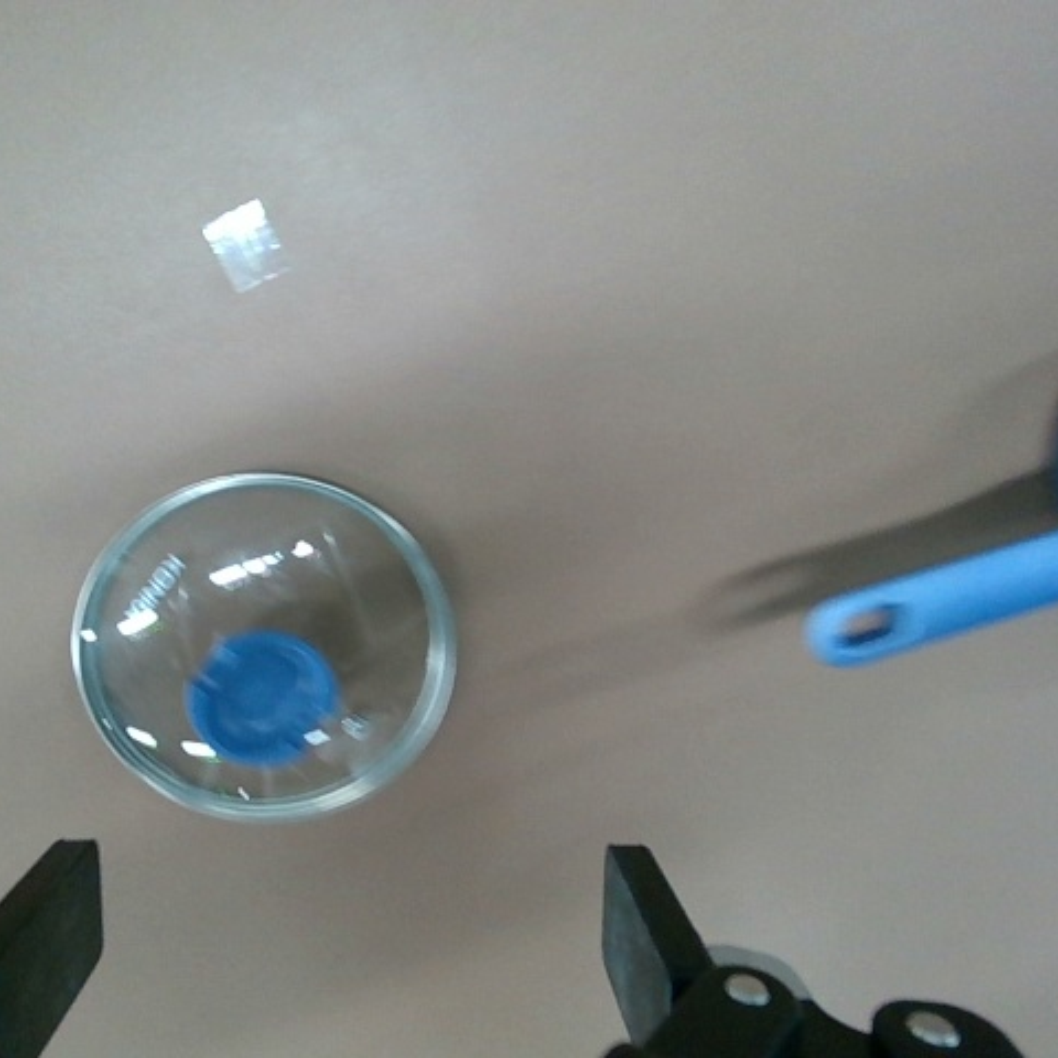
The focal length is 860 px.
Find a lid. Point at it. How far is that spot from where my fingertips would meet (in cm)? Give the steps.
Where the fingertips would meet: at (356, 861), depth ~ 16.4 cm
Lid: at (265, 644), depth ~ 37.2 cm
Forward = object depth - fingertip depth = 37.2 - 16.4 = 20.8 cm
Right of the fingertips ~ -5.3 cm
Down from the fingertips ~ -1.6 cm
Distance = sqrt(forward**2 + right**2 + down**2) = sqrt(20.8**2 + (-5.3)**2 + (-1.6)**2) = 21.5 cm
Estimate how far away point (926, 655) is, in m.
0.44
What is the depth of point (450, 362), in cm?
37.8
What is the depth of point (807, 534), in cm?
41.7
